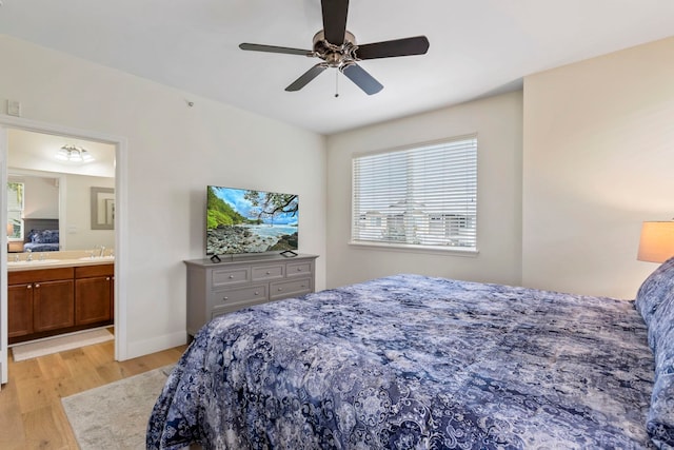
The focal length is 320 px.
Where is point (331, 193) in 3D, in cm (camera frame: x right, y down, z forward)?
(-9, -49, 505)

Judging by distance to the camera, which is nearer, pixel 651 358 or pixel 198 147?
pixel 651 358

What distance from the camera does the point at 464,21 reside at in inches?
87.6

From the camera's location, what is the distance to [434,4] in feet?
6.77

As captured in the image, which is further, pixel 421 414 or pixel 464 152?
pixel 464 152

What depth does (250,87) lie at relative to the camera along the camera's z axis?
332 cm

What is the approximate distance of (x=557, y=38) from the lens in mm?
2416

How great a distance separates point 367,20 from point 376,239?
113 inches

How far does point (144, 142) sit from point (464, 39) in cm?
298

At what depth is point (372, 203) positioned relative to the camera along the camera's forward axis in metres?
4.62

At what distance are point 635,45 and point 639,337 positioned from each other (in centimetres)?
244

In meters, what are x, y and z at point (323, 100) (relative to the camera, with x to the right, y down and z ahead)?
(-0.15, -1.38, 3.61)

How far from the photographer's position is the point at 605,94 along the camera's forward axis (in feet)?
8.79

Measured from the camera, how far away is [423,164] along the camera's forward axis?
408cm

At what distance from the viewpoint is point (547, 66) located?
2859 mm

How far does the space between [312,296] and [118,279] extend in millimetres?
2080

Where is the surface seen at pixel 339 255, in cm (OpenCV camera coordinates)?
(4, 46, 493)

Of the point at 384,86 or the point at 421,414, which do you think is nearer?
the point at 421,414

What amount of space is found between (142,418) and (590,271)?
356 centimetres

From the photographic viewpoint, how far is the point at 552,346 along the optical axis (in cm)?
128

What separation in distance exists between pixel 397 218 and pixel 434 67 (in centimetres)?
198

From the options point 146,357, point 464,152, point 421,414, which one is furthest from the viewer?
point 464,152

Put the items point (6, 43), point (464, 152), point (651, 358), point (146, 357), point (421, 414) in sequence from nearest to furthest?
point (421, 414), point (651, 358), point (6, 43), point (146, 357), point (464, 152)
